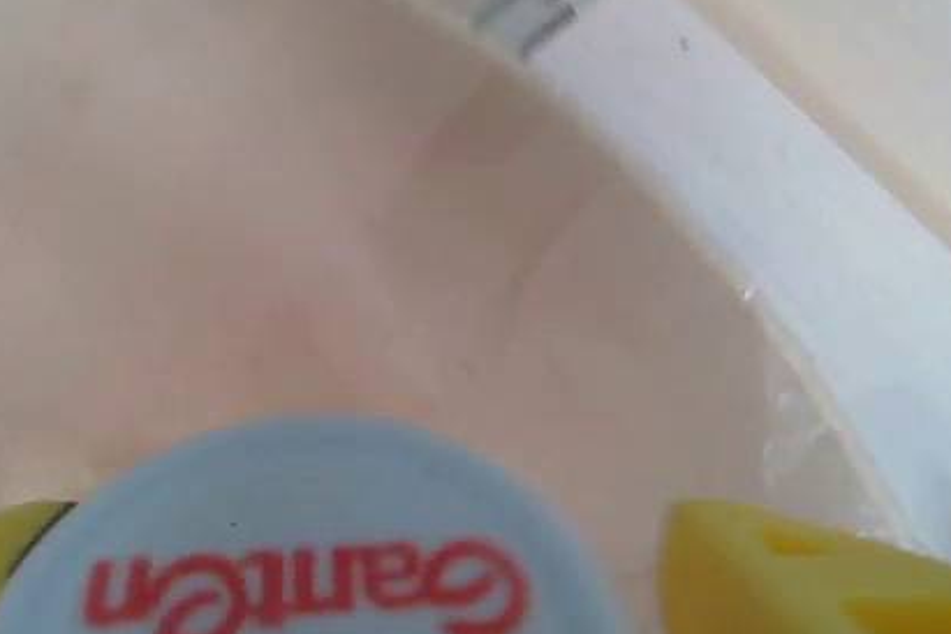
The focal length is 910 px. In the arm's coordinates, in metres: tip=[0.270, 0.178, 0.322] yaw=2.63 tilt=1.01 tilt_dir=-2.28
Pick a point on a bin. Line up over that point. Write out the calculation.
Bin: at (82, 114)
Spot straight below the gripper: (372, 545)
Offset right in the picture ≈ -0.038 m
Offset up in the picture ≈ 0.074 m
Picture right, in the arm's axes = (cos(yaw), sin(yaw)) = (cos(2.63), sin(2.63)) = (-0.872, 0.490)
Picture up, in the arm's axes = (-sin(yaw), cos(yaw)) = (-0.490, -0.872)
Move = offset right * picture right + offset up * picture up = -0.038 * (-0.872, 0.490) + 0.074 * (-0.490, -0.872) = (-0.003, -0.083) m
Target = tip + move = (0.270, 0.178) + (-0.003, -0.083) = (0.267, 0.095) m
Distance to move = sqrt((-0.003)^2 + (-0.083)^2) = 0.083 m
Lined up to begin with (within 0.02 m)? 0.083 >= 0.02, so no
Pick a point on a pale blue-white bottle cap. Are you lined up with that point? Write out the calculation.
Pale blue-white bottle cap: at (299, 602)
Spot straight below the gripper: (372, 545)
Offset right in the picture ≈ -0.014 m
Offset up in the picture ≈ -0.009 m
Picture right, in the arm's axes = (cos(yaw), sin(yaw)) = (cos(2.63), sin(2.63)) = (-0.872, 0.490)
Picture up, in the arm's axes = (-sin(yaw), cos(yaw)) = (-0.490, -0.872)
Move = offset right * picture right + offset up * picture up = -0.014 * (-0.872, 0.490) + (-0.009) * (-0.490, -0.872) = (0.017, 0.001) m
Target = tip + move = (0.270, 0.178) + (0.017, 0.001) = (0.287, 0.179) m
Distance to move = sqrt(0.017^2 + 0.001^2) = 0.017 m
Lined up (within 0.02 m)? 0.017 < 0.02, so yes
